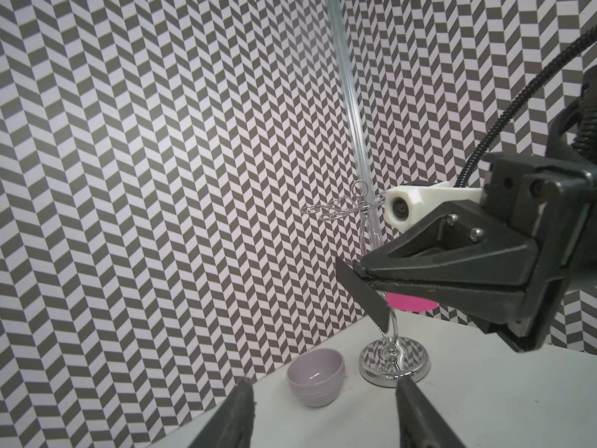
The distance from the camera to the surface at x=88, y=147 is 0.492 metres.
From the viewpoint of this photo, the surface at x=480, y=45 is 0.532 metres away.
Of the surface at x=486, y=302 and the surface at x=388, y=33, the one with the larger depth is the surface at x=388, y=33.
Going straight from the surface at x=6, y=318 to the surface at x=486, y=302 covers 0.657 metres.
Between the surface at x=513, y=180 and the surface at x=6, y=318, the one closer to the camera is the surface at x=513, y=180.
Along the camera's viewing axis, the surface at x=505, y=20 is 0.489 metres out.
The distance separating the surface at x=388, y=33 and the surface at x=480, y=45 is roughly 0.259 metres.
